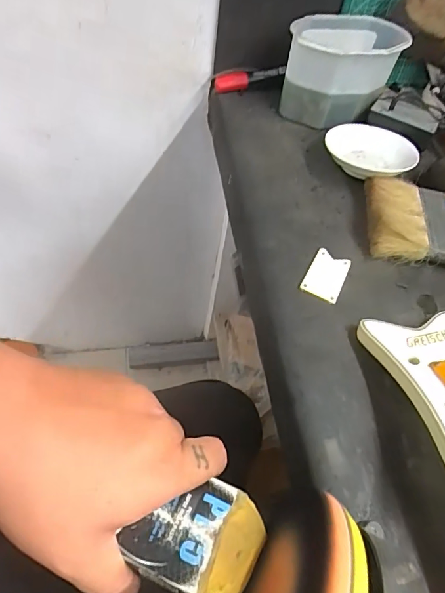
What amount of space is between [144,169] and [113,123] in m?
0.093

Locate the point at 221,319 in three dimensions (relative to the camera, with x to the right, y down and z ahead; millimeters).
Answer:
(-2, 52, 973)

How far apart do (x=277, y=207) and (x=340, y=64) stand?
0.178 m

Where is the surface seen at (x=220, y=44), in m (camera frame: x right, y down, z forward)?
(-0.002, -0.328, 0.554)

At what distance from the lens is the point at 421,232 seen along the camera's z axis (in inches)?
16.64

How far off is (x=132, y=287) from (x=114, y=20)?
0.543 metres

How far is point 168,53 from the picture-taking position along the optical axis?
522 mm

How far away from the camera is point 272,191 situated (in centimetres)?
45.9

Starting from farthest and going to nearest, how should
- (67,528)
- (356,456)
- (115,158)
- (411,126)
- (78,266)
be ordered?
(78,266), (115,158), (411,126), (356,456), (67,528)

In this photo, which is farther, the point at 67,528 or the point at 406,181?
the point at 406,181

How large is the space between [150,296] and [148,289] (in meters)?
0.021

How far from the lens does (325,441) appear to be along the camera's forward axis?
0.329 m

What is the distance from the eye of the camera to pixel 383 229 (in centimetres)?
41.6

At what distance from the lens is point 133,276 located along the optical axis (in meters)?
0.906

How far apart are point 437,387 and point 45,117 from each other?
0.577 m

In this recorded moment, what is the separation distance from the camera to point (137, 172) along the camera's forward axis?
2.251 ft

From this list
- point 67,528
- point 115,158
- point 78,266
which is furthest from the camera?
point 78,266

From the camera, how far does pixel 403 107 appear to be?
20.26 inches

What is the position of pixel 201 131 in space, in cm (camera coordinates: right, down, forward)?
(-3.1, -24.5, 63.3)

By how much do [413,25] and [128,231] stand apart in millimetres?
541

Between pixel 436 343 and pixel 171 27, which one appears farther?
pixel 171 27

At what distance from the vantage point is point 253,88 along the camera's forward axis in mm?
553
